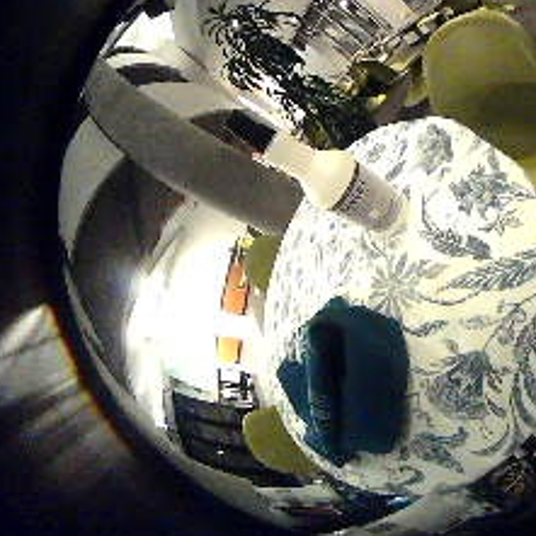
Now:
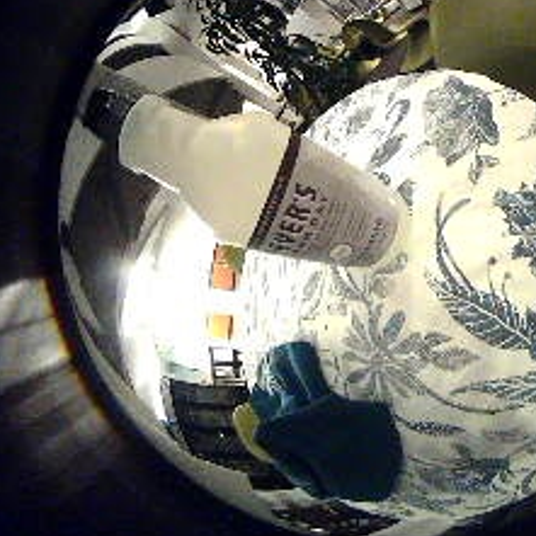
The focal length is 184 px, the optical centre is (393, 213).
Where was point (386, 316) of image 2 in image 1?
[397, 259]
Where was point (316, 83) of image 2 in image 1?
[330, 119]
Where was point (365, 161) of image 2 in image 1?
[381, 178]
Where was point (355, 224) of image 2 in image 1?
[382, 199]
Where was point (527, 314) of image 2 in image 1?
[468, 236]
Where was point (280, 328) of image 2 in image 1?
[315, 302]
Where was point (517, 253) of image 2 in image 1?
[460, 209]
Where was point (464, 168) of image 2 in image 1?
[436, 175]
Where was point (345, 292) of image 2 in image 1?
[371, 255]
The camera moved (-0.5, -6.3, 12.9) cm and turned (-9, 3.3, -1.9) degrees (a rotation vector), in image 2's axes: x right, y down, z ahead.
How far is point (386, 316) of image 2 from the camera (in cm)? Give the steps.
Same point in image 1: (397, 259)
Lens distortion: too large to triangulate
Depth: about 14.5 cm
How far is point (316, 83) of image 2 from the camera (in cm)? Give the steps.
Same point in image 1: (330, 119)
Lens distortion: too large to triangulate
Depth: about 119.5 cm
